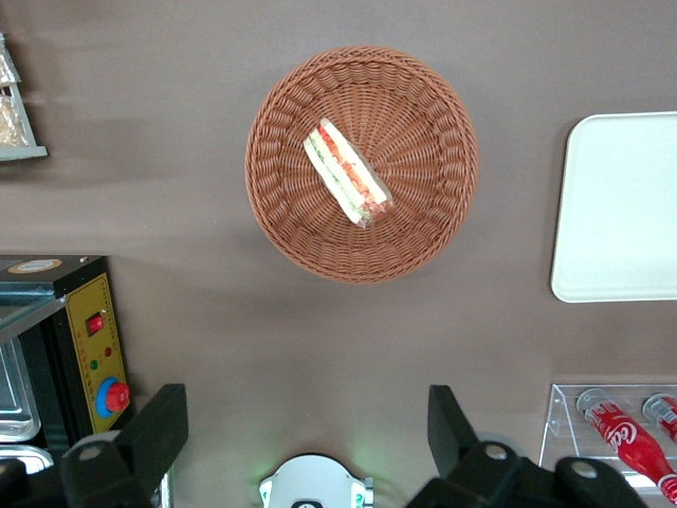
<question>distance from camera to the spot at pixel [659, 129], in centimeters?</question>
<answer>54.2 cm</answer>
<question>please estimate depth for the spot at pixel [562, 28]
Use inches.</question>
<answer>20.1 in</answer>
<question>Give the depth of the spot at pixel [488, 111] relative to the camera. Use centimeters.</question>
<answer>54.3 cm</answer>
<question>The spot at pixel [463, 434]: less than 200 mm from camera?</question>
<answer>yep</answer>
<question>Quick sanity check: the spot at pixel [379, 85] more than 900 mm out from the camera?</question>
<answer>nope</answer>
